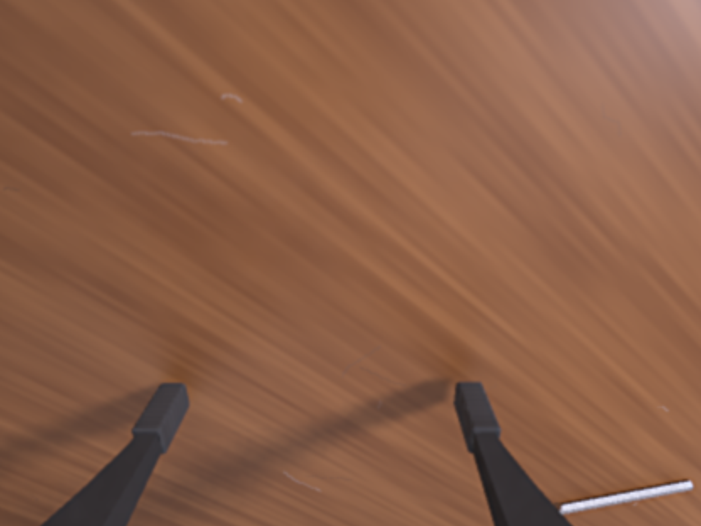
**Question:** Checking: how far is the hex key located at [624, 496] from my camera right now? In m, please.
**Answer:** It's about 0.148 m away.

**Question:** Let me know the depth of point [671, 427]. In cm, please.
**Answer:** 13.7 cm.

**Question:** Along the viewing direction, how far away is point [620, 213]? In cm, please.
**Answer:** Depth: 10.4 cm.

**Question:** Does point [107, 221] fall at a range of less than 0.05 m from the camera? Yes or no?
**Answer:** No.

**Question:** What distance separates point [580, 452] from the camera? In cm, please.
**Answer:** Estimated at 14.0 cm.

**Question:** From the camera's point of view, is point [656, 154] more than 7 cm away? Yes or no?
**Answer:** Yes.

